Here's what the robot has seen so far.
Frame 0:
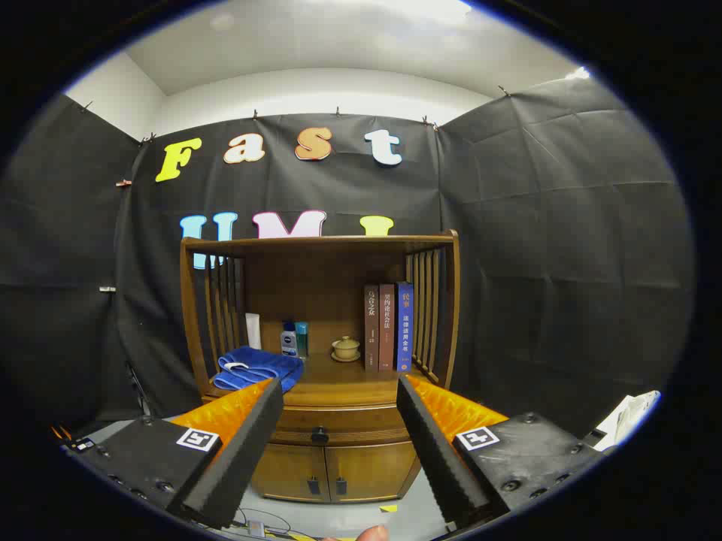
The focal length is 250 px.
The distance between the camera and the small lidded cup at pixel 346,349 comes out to 68.7 centimeters.
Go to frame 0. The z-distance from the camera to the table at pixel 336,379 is 56.7 centimeters.
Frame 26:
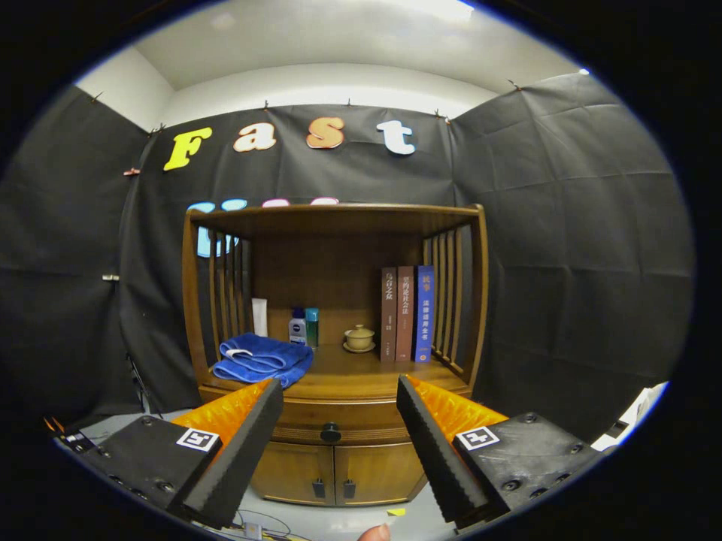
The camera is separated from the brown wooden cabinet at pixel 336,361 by 58.5 centimeters.
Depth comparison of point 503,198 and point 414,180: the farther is point 414,180.
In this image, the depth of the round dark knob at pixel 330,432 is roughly 34.2 centimeters.
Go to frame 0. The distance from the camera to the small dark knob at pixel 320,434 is 38.8 centimeters.
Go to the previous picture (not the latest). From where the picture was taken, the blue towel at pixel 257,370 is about 49.1 centimeters away.
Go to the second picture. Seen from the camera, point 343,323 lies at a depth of 73.8 centimeters.
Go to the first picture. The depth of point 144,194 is 96.4 centimeters.
